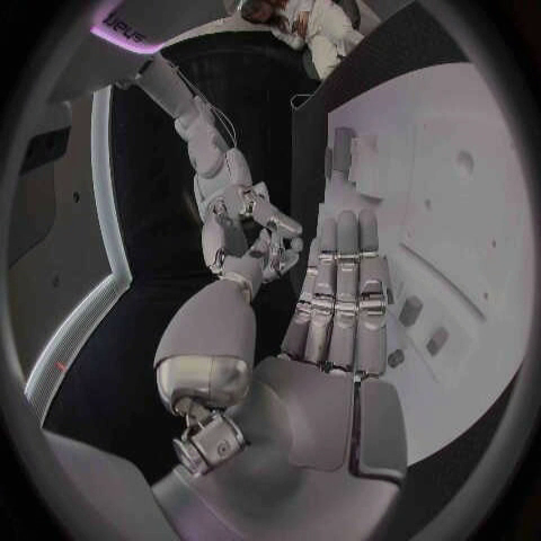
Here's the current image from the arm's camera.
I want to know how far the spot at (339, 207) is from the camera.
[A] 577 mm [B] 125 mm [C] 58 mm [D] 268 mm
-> [D] 268 mm
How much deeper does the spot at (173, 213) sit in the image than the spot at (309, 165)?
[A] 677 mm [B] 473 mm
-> [A] 677 mm
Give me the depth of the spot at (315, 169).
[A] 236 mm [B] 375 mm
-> [B] 375 mm
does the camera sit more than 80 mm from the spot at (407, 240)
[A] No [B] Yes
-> [B] Yes
